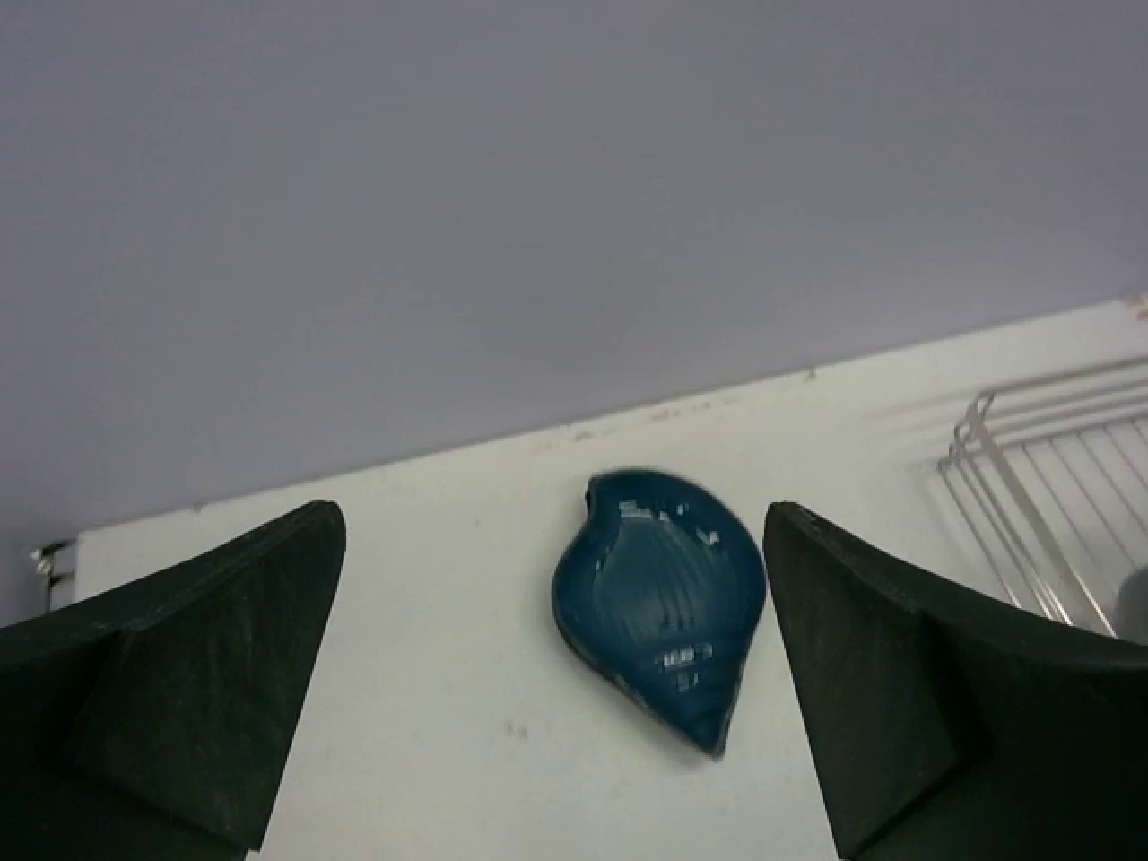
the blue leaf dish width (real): 5.9 in
